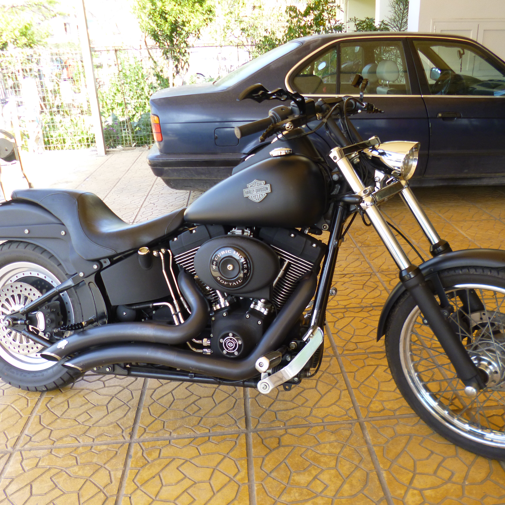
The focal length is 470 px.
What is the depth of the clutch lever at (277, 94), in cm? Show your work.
Opposite edges: (240, 93), (306, 108)
Physical size ~ 19.2 cm
Size in pixels = sqrt((306 - 240)**2 + (108 - 93)**2) = 68 px
Depth = focal length * physical size / size in pixels = 470 * 19.2 / 68 = 132.7 cm
